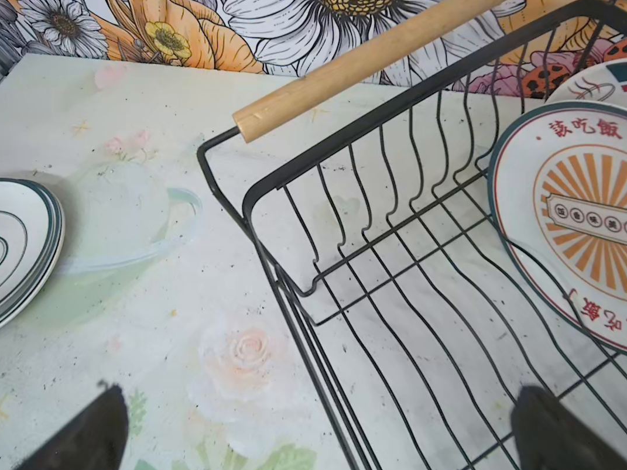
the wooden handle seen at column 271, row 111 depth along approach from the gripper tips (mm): 161
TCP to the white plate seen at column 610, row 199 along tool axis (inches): 7
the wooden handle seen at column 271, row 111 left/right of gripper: left
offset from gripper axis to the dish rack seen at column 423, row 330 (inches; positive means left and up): -4, -7
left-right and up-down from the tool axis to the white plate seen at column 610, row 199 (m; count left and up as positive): -0.20, -0.04
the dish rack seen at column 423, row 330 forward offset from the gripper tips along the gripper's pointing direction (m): 0.19
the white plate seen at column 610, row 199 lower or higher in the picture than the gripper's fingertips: higher
